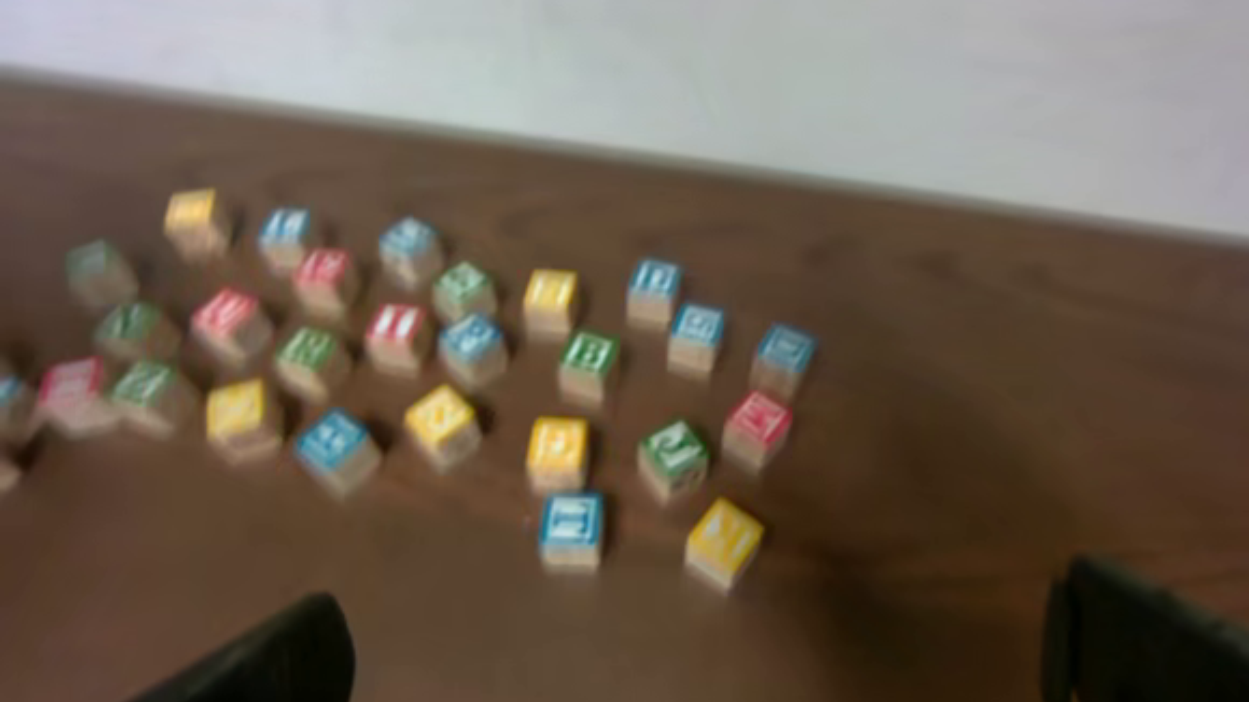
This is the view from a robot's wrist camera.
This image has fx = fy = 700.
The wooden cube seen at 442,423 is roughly 1.5 inches across.
